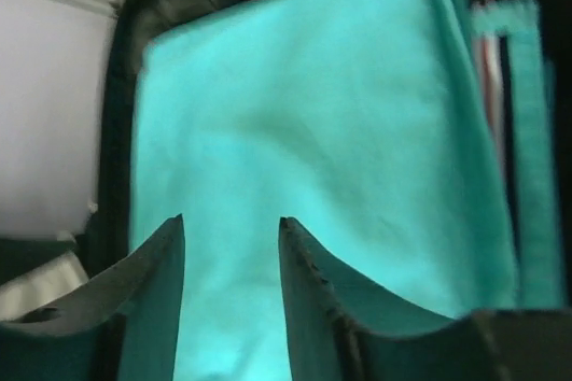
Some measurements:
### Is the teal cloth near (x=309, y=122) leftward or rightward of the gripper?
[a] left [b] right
b

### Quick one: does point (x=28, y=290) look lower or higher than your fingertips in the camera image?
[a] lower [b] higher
a

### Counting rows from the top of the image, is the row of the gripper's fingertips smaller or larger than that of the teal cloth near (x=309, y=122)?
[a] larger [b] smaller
a

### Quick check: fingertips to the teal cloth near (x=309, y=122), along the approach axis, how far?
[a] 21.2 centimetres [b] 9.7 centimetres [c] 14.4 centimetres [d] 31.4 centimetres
b

